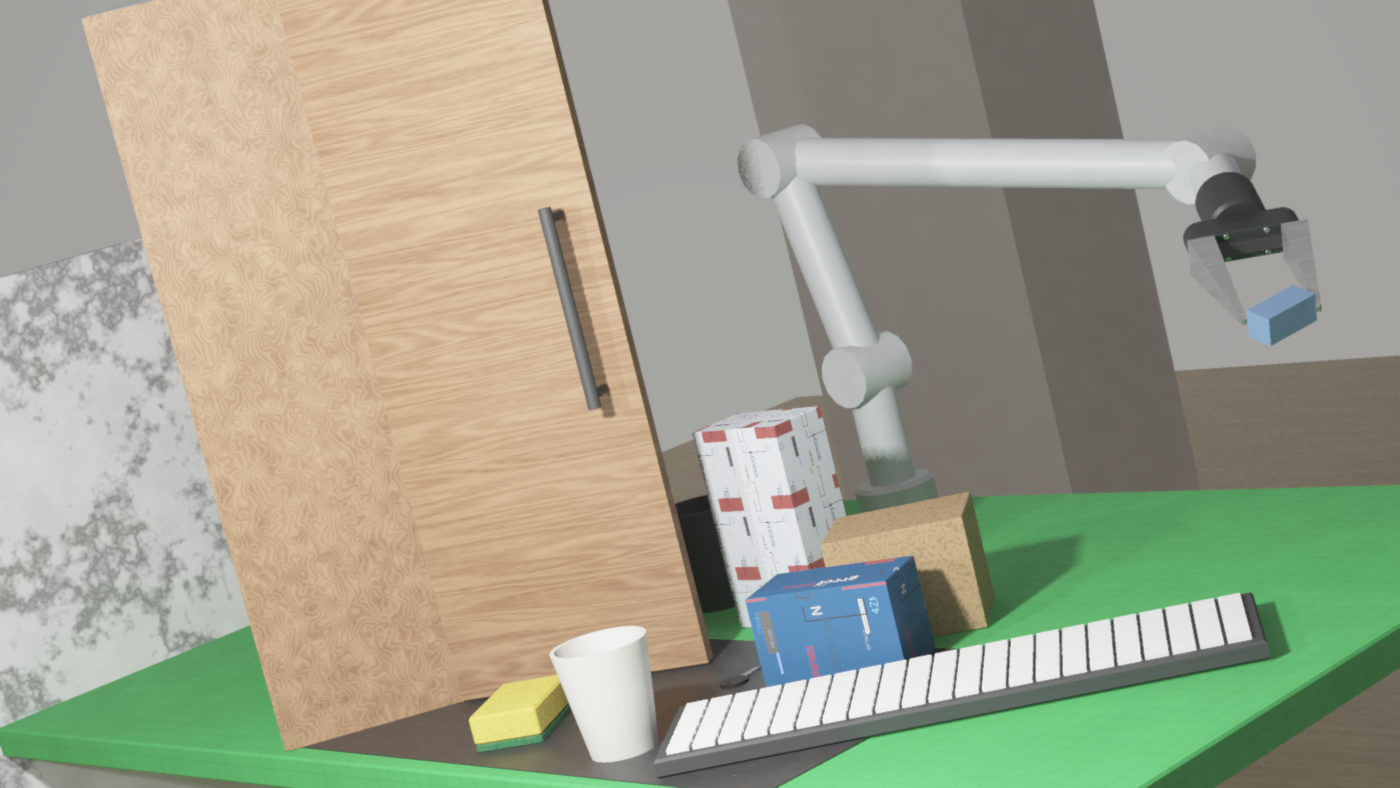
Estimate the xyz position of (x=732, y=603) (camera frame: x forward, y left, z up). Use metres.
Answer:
(2.320, -0.029, -0.184)

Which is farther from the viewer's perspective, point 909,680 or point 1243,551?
point 1243,551

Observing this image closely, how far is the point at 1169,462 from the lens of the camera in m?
5.00

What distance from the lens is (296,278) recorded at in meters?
2.16

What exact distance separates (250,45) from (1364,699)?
2.69 meters

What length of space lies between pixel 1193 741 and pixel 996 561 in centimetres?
59.0

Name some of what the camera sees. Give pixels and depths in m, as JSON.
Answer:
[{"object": "box", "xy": [769, 494], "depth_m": 2.176}, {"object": "keyboard", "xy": [964, 684], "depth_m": 1.854}]

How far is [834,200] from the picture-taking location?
5.03 metres

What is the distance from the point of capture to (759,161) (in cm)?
248.3

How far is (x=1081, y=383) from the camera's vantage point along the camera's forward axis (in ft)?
15.89

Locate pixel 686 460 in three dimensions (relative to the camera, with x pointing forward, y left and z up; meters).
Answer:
(7.910, 0.040, -0.199)

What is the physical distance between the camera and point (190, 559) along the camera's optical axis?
2.72 metres

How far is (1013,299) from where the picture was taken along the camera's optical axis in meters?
4.78

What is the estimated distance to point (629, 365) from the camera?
2.10m

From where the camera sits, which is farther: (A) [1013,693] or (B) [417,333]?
(B) [417,333]

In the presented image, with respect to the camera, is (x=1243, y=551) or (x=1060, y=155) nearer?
(x=1243, y=551)

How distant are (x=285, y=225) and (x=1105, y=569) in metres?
0.72

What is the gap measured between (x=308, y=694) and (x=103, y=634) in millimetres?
528
